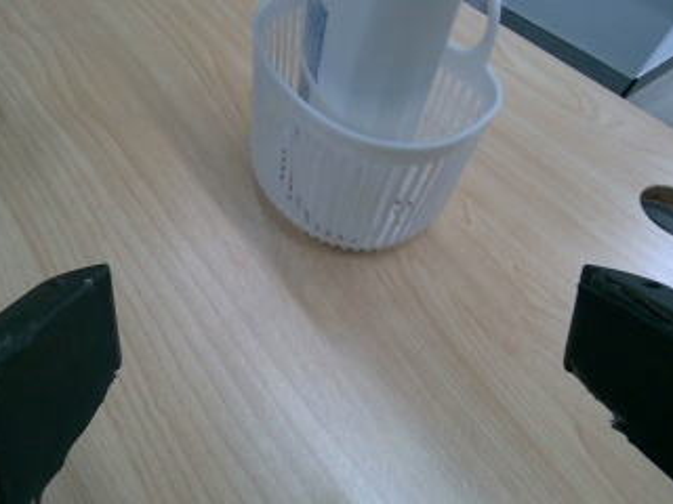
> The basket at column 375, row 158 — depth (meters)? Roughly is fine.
Maybe 0.19 m.
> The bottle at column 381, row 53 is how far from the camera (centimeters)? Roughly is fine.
18 cm, roughly.
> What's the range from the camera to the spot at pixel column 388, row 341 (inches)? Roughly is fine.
9 in.
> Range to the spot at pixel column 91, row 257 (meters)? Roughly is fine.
Roughly 0.24 m.
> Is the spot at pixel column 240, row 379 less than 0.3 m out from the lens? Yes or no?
yes
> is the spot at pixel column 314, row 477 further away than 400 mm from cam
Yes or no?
no
